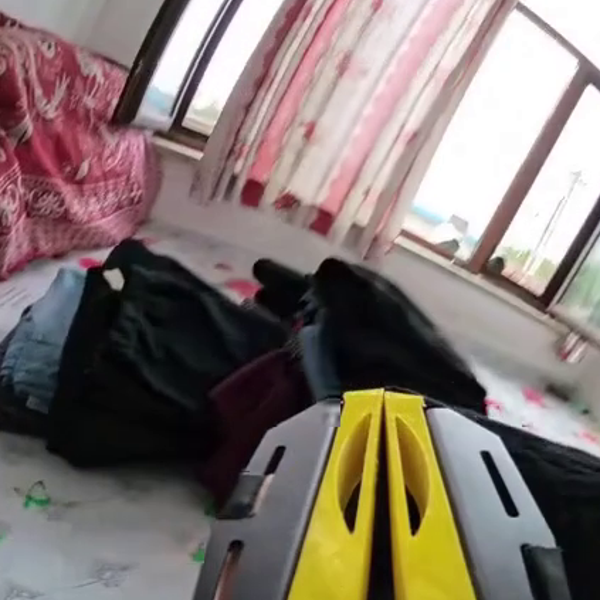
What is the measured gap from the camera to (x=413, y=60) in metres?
2.008

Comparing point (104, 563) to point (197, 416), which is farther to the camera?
point (197, 416)

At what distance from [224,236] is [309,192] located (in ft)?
1.775

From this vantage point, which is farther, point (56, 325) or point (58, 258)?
point (58, 258)

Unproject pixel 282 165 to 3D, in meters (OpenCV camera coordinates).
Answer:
(-0.110, -0.730, 2.145)

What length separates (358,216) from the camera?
2245 mm

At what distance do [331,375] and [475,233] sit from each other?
216.4cm

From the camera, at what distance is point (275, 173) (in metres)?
2.157

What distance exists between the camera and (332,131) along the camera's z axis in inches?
83.19

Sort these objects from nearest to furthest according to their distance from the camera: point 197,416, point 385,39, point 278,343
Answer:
point 197,416, point 278,343, point 385,39

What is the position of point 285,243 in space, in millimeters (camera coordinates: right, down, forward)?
(-87, -328, 2324)

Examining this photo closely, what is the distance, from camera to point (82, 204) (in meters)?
1.510

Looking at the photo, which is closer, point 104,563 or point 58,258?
point 104,563

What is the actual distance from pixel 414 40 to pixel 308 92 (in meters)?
0.670

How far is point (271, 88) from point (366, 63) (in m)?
0.524

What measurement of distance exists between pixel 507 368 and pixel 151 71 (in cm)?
277.4

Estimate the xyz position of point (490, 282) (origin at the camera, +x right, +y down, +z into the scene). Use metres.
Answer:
(1.261, -0.155, 2.469)

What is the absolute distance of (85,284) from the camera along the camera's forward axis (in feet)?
2.456

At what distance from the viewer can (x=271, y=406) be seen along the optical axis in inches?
28.86

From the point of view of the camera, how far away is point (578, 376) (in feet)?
8.217

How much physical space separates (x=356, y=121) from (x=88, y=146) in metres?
1.331

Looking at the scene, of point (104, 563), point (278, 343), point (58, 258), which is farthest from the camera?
point (58, 258)

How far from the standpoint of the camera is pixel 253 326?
81.5cm
